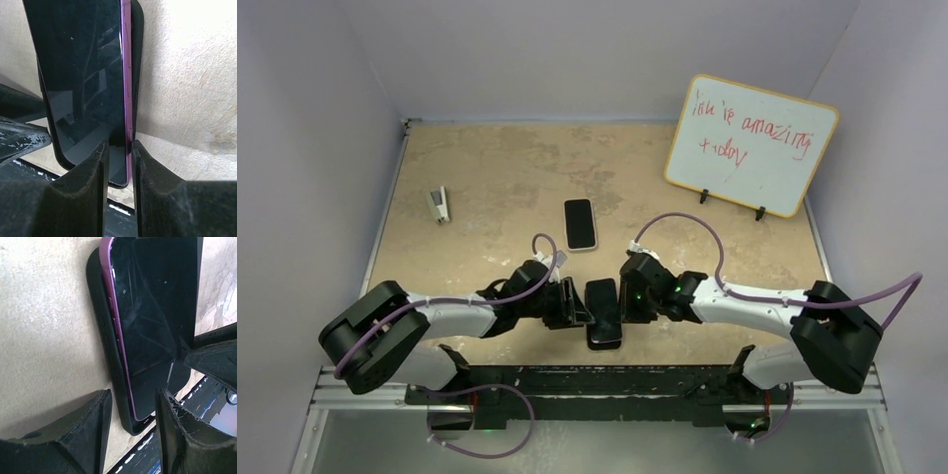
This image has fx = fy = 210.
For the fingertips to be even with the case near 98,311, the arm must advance 1.7 cm.
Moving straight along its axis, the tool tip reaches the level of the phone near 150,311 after 2.9 cm.
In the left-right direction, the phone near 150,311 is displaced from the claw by 1.1 cm to the right.
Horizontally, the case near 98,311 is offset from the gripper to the left.
